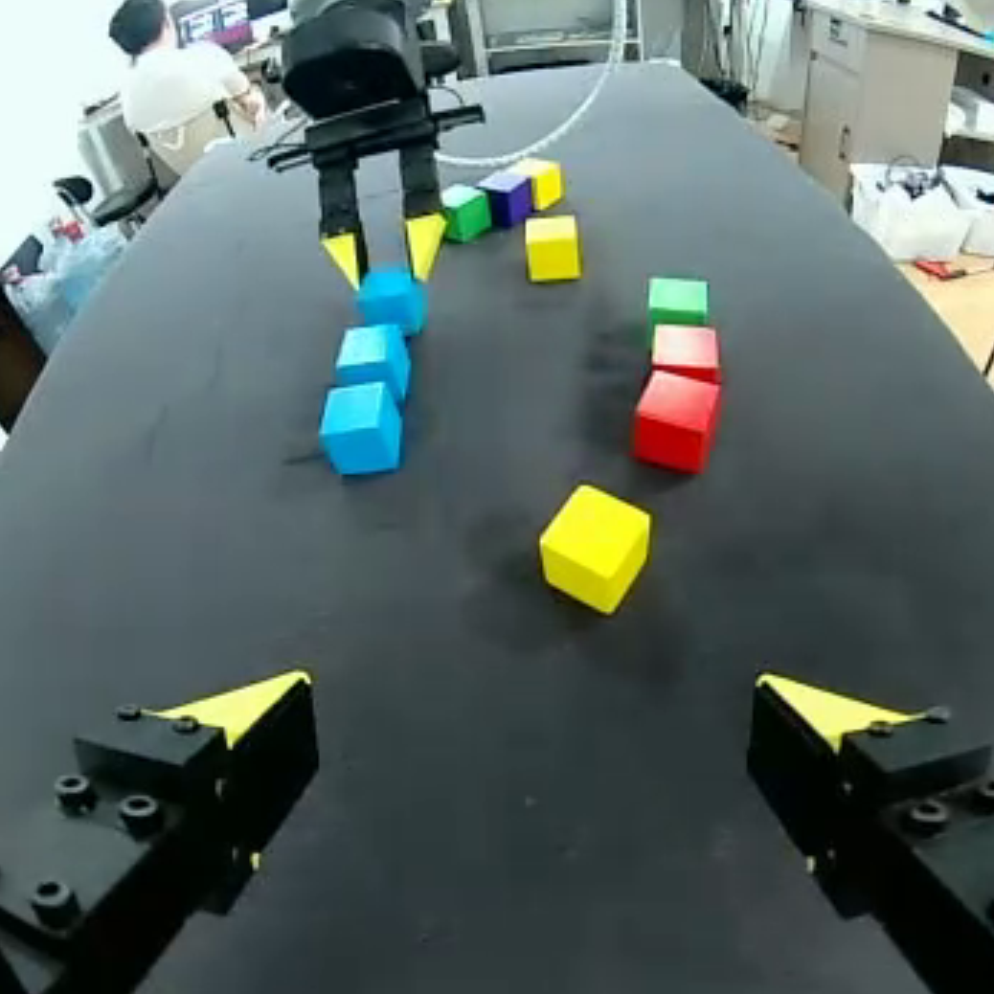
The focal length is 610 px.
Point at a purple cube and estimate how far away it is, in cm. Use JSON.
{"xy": [507, 191], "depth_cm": 39.7}
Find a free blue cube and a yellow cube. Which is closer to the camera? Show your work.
Free blue cube: at (360, 429), depth: about 26.4 cm
Yellow cube: at (596, 544), depth: about 21.2 cm
Comparison: 21.2 < 26.4
Closer: yellow cube
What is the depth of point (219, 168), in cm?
63.8
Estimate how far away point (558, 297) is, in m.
0.358
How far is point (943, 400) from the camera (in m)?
0.277
